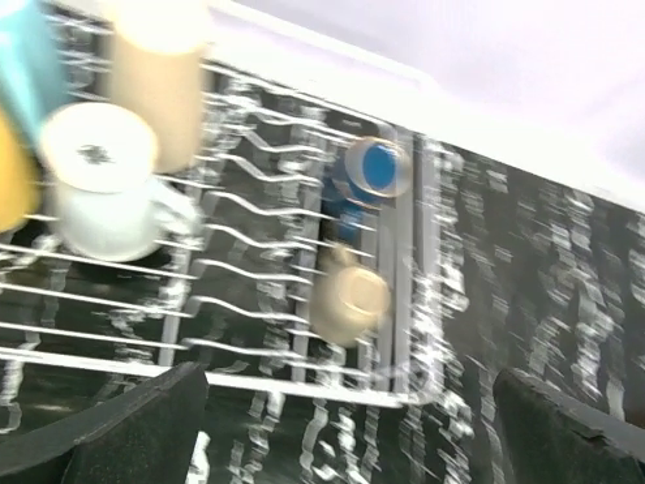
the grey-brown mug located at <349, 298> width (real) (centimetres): 6.3
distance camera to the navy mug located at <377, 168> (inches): 17.0
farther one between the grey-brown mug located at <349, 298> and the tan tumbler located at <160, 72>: grey-brown mug
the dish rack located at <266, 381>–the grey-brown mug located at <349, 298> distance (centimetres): 10.7
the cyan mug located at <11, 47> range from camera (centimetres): 32.9
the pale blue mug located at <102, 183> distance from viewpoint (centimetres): 32.1
